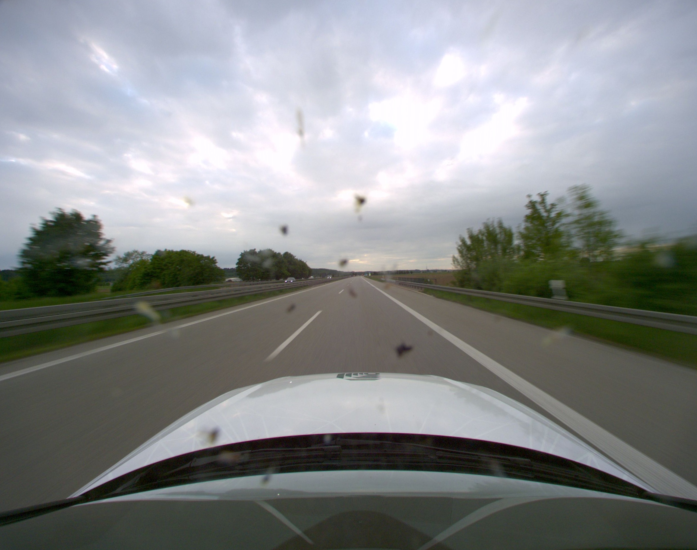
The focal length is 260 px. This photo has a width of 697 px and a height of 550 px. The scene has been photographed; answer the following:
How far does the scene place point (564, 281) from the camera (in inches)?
512

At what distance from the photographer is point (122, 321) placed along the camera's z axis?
8.50m

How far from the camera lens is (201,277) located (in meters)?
52.8

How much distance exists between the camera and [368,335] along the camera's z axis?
6.67m

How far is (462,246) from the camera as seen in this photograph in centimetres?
2707

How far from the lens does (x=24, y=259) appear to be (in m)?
26.7

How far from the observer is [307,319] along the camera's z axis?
9.54 m

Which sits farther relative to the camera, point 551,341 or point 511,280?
point 511,280

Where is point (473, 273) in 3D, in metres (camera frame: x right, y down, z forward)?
(9.37, -0.09, 19.42)

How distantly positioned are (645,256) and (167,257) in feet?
240

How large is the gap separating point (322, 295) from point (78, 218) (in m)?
27.8

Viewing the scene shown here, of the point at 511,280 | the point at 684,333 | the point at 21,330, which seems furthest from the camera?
the point at 511,280

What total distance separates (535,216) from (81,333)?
29759 mm

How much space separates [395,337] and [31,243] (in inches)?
1470

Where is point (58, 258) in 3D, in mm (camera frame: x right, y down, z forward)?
(-28380, -1582, 26479)

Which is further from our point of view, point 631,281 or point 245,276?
point 245,276

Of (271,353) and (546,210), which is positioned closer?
(271,353)

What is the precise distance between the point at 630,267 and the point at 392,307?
8.12 meters

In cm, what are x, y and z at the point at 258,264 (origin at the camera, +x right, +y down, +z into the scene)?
(-2536, -306, 7539)

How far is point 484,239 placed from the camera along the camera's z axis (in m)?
26.7

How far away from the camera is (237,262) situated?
72.2 metres

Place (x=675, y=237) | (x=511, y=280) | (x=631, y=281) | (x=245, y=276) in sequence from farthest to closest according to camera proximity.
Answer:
(x=245, y=276)
(x=511, y=280)
(x=631, y=281)
(x=675, y=237)

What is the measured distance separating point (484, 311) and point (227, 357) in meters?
9.75
